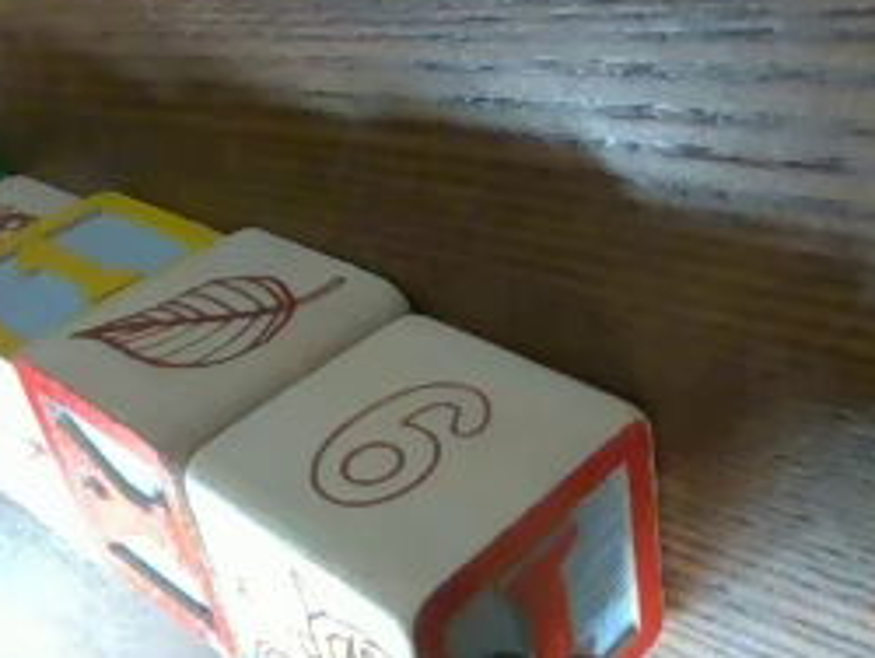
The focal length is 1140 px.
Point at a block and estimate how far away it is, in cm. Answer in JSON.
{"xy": [428, 495], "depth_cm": 9.2}
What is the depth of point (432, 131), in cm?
10.4
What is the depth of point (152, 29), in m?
0.129
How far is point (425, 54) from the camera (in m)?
0.100
